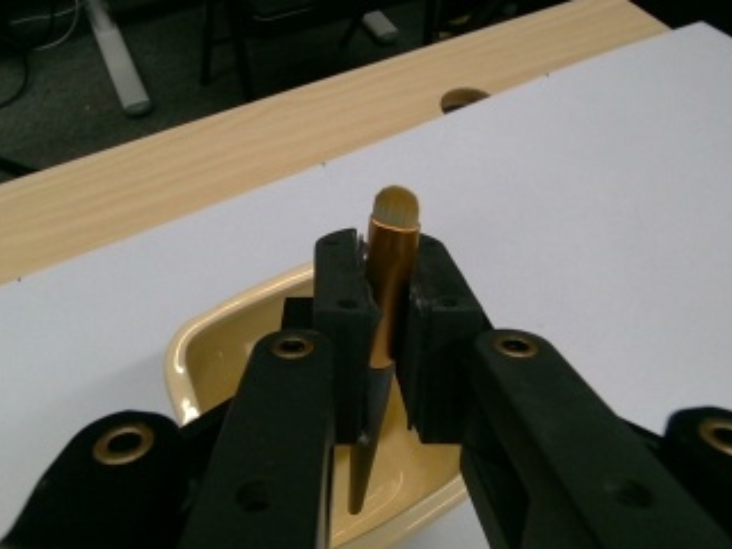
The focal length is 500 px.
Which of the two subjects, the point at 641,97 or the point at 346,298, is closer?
the point at 346,298

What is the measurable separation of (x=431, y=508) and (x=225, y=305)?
0.277ft

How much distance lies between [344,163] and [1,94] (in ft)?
4.577

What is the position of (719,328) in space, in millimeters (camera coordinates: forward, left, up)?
(297, -205, -31)

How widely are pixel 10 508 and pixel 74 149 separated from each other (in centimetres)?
119.9

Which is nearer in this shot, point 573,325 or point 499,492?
point 499,492

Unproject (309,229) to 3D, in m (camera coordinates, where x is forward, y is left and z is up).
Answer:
(0.310, 0.035, 0.028)

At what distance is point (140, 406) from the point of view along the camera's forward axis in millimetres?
246

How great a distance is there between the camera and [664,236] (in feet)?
1.081

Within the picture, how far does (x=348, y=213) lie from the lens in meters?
0.320

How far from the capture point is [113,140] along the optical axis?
1214 millimetres

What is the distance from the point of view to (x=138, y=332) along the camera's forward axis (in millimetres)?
266

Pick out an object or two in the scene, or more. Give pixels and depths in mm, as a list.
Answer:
- copper-handled brush (390,275): 98 mm

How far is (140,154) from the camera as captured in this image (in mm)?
363

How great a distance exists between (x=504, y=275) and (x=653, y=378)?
0.315 ft

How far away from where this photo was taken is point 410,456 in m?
0.235

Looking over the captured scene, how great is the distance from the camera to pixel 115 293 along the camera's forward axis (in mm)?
278
